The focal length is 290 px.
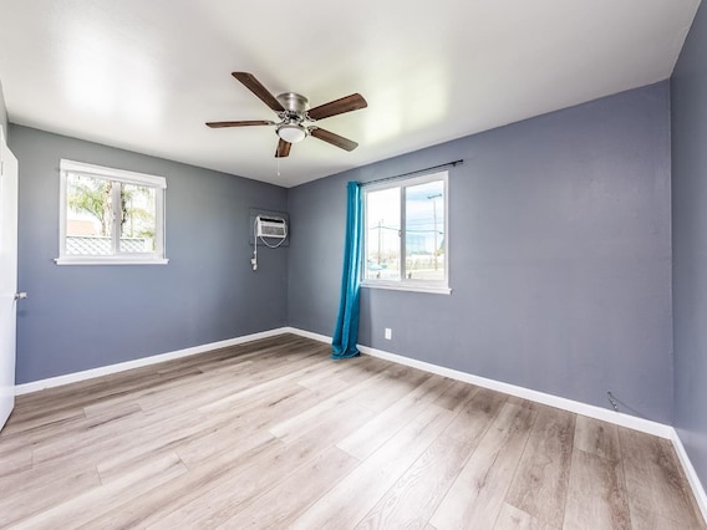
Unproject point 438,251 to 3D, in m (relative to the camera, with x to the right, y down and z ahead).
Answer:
(0.89, -0.14, 3.17)

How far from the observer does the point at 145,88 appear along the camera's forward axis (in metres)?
2.02

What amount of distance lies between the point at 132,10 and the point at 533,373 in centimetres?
359

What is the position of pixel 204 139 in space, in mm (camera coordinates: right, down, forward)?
(-1494, -1247, 2873)

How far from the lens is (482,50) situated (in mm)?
1761

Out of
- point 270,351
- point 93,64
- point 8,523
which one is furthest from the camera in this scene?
point 270,351

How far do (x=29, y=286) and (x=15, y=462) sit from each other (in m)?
1.63

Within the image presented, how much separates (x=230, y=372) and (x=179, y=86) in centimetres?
259

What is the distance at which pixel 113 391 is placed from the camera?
256cm

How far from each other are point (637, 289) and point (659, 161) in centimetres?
88

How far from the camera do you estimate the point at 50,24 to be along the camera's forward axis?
1.46 metres

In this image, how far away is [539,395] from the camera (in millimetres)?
2543

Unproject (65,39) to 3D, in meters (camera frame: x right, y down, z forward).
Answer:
(-1.60, -1.25, 1.55)

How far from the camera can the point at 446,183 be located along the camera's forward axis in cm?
310

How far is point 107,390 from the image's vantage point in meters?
2.58

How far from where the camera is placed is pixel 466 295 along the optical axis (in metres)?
2.95

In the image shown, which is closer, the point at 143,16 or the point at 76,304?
the point at 143,16

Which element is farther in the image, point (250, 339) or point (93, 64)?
point (250, 339)

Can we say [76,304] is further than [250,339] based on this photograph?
No

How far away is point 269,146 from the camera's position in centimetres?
305

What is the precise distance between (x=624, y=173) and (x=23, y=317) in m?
5.03

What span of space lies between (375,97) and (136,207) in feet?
9.40

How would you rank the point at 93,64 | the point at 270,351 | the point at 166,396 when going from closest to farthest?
1. the point at 93,64
2. the point at 166,396
3. the point at 270,351
